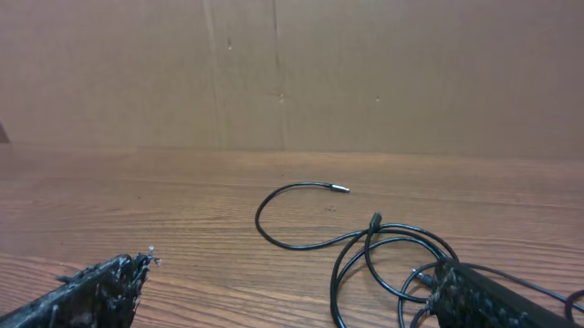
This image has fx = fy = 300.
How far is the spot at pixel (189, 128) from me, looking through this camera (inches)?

approximately 27.4 inches

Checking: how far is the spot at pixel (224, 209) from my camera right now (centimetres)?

approximately 46.5 centimetres

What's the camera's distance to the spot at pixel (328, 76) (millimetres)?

approximately 578 millimetres

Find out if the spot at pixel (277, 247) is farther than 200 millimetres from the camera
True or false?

true

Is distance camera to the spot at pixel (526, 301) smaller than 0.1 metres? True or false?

true

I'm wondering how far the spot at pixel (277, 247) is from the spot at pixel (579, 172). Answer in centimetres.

approximately 51.9 centimetres

